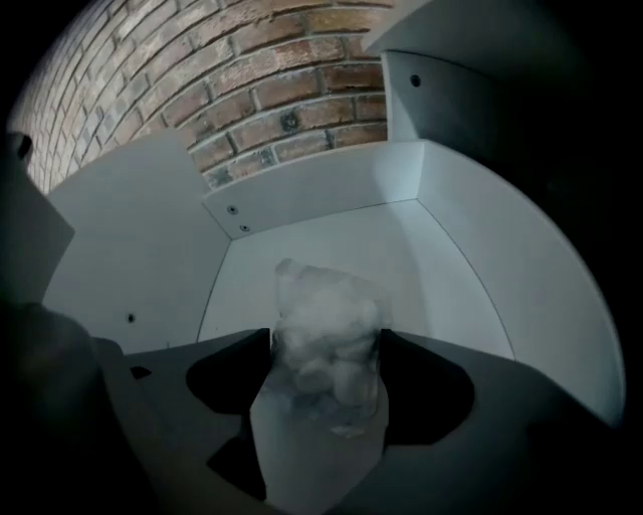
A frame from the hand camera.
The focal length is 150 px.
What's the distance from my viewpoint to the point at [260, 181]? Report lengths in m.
0.161m
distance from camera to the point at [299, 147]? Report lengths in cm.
26.2cm
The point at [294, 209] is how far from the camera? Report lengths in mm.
192mm
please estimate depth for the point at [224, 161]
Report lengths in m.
0.258m
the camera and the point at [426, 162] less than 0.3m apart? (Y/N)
Y
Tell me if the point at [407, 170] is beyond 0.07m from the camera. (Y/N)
Y
